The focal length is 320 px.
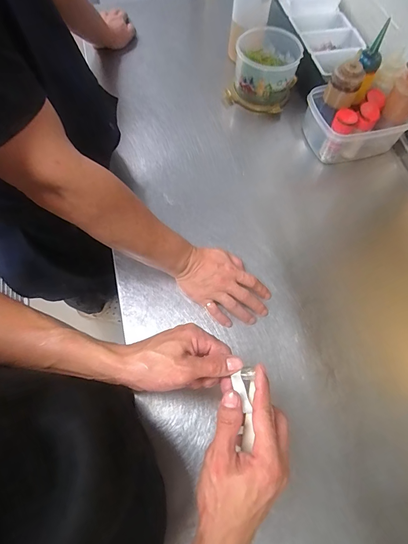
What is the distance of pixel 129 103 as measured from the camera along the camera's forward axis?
754 mm

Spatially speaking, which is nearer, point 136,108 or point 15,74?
point 15,74

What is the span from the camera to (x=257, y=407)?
12.27 inches

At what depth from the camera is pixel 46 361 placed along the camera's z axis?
0.321m

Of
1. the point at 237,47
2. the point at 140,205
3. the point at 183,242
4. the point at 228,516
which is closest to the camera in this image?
the point at 228,516

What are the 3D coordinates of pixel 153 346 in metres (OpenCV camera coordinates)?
(-0.053, 0.077, 0.331)

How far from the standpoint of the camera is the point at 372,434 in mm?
484

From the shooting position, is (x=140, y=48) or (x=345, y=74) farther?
(x=140, y=48)

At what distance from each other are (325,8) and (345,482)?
1.004m

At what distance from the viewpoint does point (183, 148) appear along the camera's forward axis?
0.733 metres

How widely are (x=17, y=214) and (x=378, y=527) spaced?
71.3 cm

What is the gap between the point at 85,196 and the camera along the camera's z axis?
0.371 meters

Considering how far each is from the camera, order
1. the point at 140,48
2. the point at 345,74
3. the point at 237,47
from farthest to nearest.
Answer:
1. the point at 140,48
2. the point at 237,47
3. the point at 345,74

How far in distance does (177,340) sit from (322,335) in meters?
0.320

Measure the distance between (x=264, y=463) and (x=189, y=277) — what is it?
31.6 centimetres

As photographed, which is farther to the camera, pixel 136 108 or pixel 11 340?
pixel 136 108

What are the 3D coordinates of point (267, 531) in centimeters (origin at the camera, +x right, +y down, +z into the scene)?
(8.5, 35.0, 43.0)

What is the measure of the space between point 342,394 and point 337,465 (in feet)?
0.327

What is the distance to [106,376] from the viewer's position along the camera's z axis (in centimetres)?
32.3

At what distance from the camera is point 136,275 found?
0.577 metres

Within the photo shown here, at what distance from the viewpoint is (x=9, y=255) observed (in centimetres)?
62.6

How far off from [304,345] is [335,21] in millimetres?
805

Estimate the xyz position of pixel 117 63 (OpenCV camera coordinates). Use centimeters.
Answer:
(-23.3, -56.0, 85.5)
